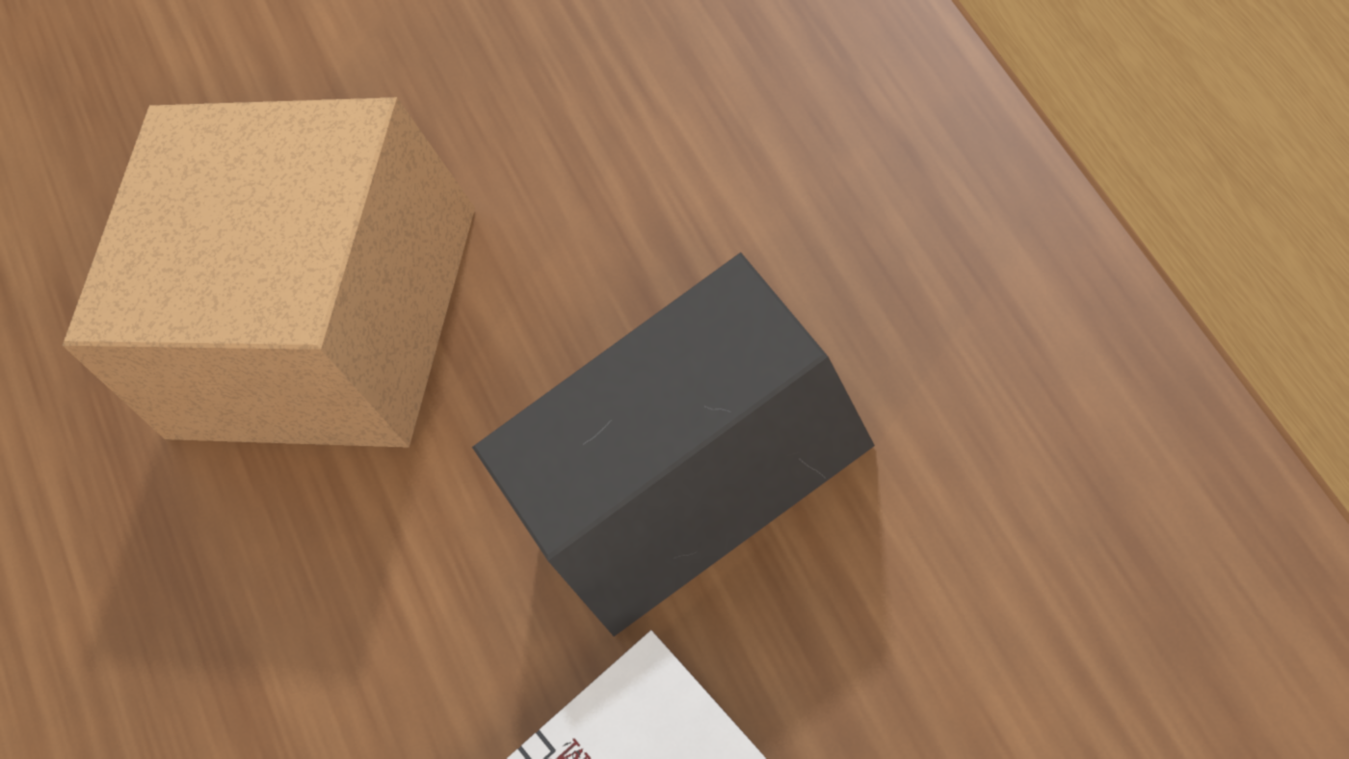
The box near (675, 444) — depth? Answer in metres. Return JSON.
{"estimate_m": 0.475}

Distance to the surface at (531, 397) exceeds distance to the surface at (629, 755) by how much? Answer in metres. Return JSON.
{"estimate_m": 0.079}

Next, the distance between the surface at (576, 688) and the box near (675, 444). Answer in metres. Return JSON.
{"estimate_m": 0.067}

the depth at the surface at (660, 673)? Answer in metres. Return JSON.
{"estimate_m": 0.476}

